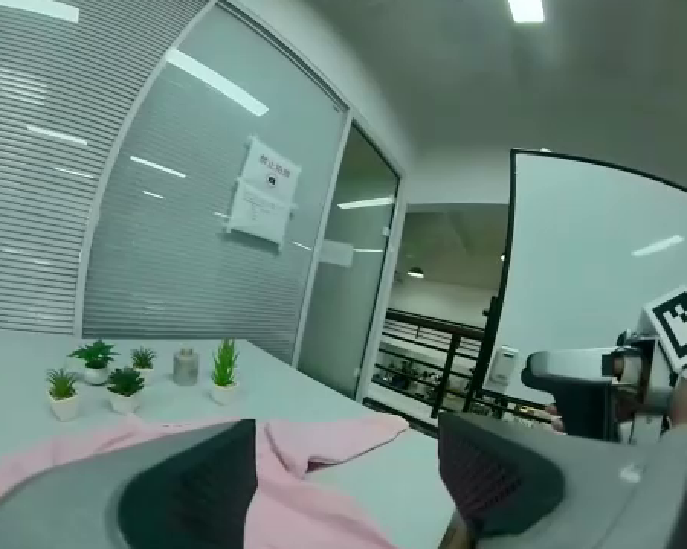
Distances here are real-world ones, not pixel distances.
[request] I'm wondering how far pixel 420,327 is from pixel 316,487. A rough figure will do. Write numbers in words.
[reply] Two hundred three centimetres
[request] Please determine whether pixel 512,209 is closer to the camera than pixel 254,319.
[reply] Yes
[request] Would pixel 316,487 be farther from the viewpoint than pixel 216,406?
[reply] No
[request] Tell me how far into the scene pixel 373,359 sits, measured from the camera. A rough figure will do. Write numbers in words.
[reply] Two hundred fourteen centimetres
